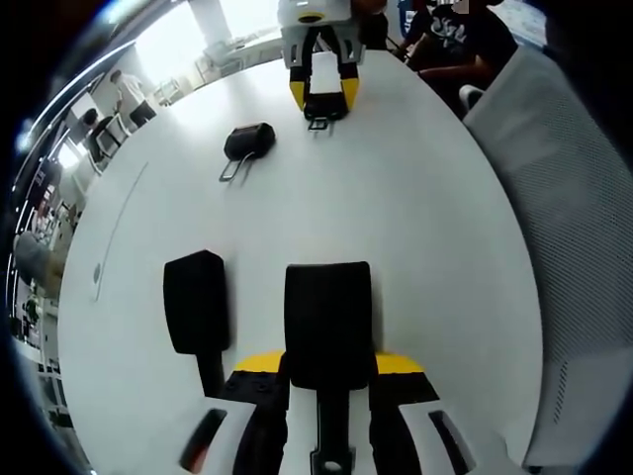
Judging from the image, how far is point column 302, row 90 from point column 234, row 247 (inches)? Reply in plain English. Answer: The real-world distance between point column 302, row 90 and point column 234, row 247 is approximately 8.3 in.
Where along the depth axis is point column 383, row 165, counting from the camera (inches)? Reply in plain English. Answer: Seen from the camera, point column 383, row 165 lies at a depth of 6.9 in.
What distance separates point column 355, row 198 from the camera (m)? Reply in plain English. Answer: The depth of point column 355, row 198 is 0.163 m.
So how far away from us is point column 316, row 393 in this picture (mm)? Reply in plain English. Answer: From the viewpoint of this photo, point column 316, row 393 is 100 mm away.
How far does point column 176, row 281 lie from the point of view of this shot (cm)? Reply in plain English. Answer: Point column 176, row 281 appears at a camera distance of 12.0 cm.
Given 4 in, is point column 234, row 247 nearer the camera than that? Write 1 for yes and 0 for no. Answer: 0
